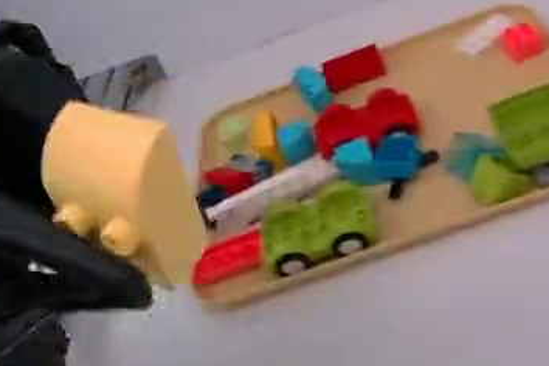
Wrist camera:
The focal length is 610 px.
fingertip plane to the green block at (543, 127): 13.9in
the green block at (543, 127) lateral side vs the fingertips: right
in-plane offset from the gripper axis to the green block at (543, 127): right by 5.8in, down by 5.5in
